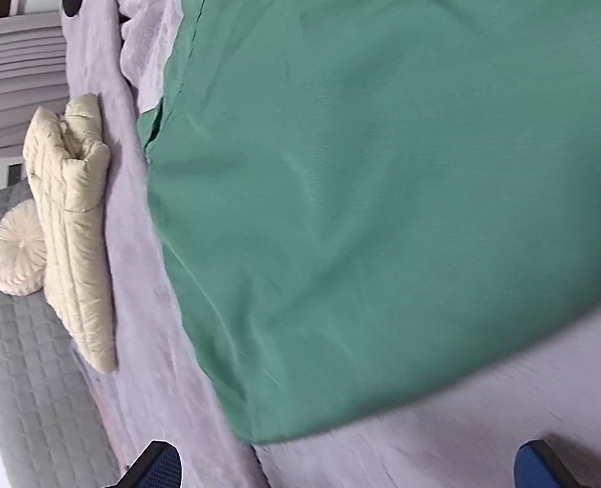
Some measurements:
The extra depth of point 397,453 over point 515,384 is 4.3 centimeters.
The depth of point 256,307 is 21.6 centimeters.
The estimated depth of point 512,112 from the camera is 7.9 centimeters.
